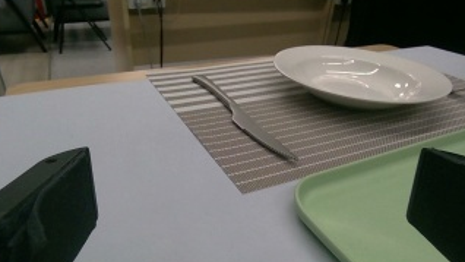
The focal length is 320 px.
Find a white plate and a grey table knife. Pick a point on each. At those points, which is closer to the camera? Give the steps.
White plate: at (360, 78), depth ≈ 45.8 cm
Grey table knife: at (244, 122), depth ≈ 33.9 cm
Depths: 33.9 < 45.8
Answer: grey table knife
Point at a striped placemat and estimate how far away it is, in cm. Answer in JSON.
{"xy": [335, 135], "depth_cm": 32.8}
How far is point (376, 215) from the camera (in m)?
0.23
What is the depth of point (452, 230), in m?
0.08
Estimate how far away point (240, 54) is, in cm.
181.9
